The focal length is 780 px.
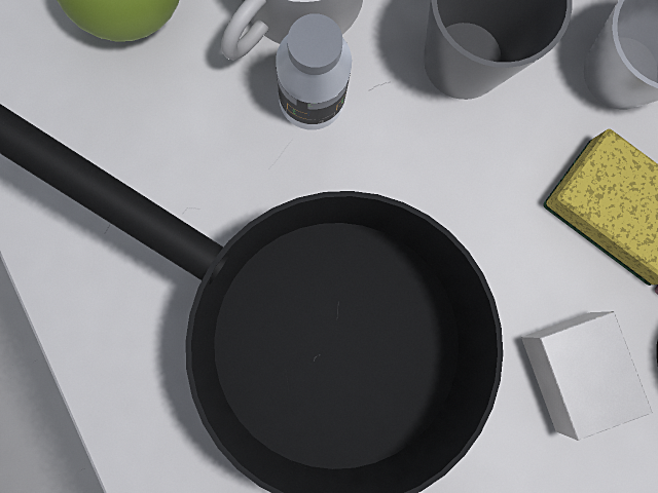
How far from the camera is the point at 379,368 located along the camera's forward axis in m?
0.509

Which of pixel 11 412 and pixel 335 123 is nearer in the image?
pixel 335 123

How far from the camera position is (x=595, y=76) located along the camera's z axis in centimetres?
51.3

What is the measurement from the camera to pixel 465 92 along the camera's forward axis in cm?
51.1

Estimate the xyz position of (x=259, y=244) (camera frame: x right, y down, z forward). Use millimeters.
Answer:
(-44, -1, 495)

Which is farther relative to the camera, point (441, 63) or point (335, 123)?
point (335, 123)

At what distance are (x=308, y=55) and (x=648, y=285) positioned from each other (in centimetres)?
27.7

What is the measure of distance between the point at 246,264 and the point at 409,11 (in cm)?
20.6

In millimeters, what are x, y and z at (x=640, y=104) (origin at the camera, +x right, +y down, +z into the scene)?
(203, -93, 511)

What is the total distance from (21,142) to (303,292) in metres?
0.197

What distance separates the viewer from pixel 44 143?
1.332 ft

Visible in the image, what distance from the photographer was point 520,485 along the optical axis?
20.03 inches

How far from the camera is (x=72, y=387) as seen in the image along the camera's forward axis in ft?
1.653

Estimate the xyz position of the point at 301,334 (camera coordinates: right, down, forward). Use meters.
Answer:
(-0.018, 0.057, 0.509)

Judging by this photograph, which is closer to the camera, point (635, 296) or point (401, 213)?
point (401, 213)

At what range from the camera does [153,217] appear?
0.416m

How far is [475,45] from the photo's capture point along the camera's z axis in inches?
21.00

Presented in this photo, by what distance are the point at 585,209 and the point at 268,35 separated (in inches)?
9.30

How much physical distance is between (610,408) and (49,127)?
0.399 metres

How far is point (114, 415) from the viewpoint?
50.3 cm

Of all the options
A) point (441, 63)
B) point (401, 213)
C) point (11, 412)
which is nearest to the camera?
point (401, 213)

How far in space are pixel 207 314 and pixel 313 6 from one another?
192 millimetres

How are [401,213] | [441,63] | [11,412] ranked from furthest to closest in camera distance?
[11,412], [441,63], [401,213]
